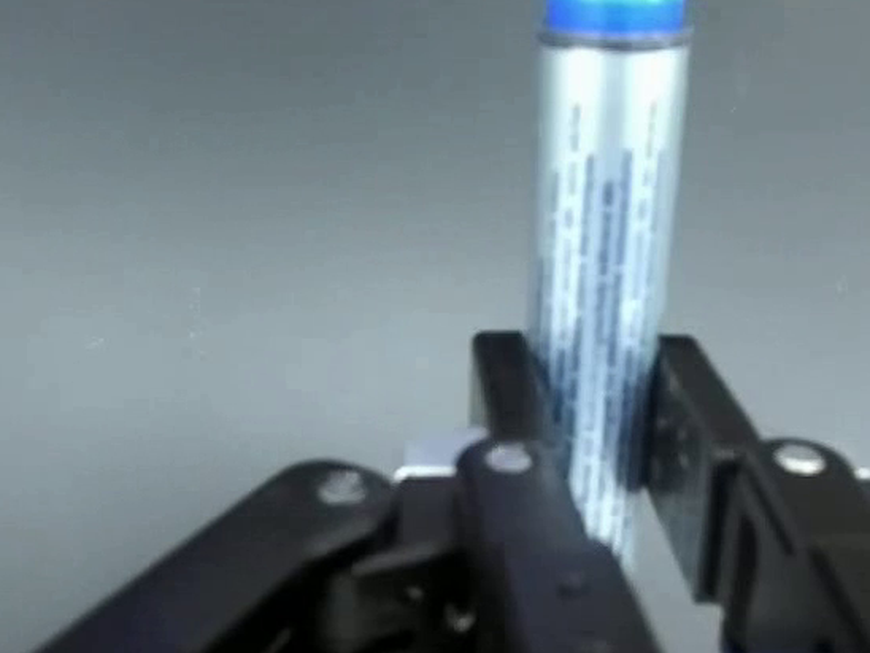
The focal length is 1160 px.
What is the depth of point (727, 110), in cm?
41.1
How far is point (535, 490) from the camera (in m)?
0.12
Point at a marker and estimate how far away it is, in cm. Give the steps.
Pixel: (610, 197)
Endpoints: (537, 263), (667, 268)
Apparent span = sqrt((667 - 537)^2 + (268 - 263)^2) = 130 px
True span ≈ 1.8 cm
Depth = focal length * true span / apparent span = 1160 * 1.8 / 130 = 16.1 cm
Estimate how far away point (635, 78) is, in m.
0.15
